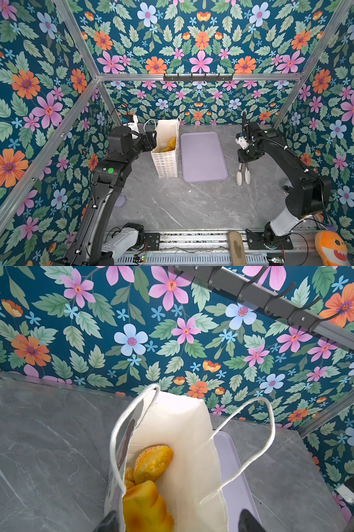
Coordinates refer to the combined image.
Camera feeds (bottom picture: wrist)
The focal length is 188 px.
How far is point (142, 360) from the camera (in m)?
0.56
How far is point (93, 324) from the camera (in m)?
0.47
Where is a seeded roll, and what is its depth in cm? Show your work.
Pixel: (153, 459)
Edge pixels: (138, 456), (162, 473)
Span in pixels = sqrt((162 - 138)^2 + (473 - 456)^2) = 29 px
Real span: about 5.9 cm
Distance = focal length * real span / span in pixels = 188 * 5.9 / 29 = 38.2 cm
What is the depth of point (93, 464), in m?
0.46
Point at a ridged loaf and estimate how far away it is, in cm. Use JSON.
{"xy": [147, 514], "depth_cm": 30.5}
